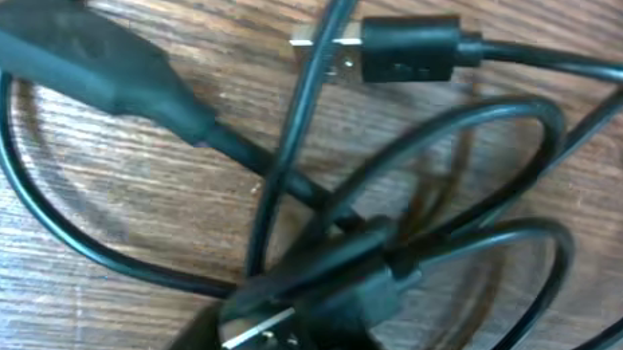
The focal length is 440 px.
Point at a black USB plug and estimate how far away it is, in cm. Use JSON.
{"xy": [39, 35], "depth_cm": 7.0}
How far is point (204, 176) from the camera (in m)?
0.092
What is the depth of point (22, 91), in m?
0.081
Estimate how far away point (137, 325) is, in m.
0.095
